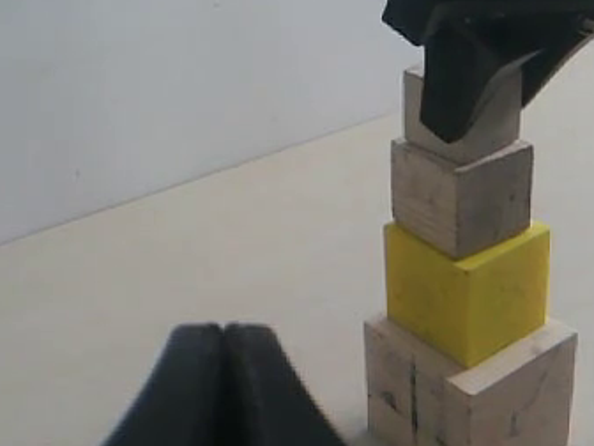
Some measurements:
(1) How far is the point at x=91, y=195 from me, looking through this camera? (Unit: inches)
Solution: About 30.5 in
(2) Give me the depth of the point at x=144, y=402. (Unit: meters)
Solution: About 0.094 m
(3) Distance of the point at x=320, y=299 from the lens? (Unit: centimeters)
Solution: About 65.1 cm
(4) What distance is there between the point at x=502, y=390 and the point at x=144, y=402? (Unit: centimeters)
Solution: About 39.3 cm
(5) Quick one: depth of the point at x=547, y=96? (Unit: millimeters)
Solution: About 944 mm
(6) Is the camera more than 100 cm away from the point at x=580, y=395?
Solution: No
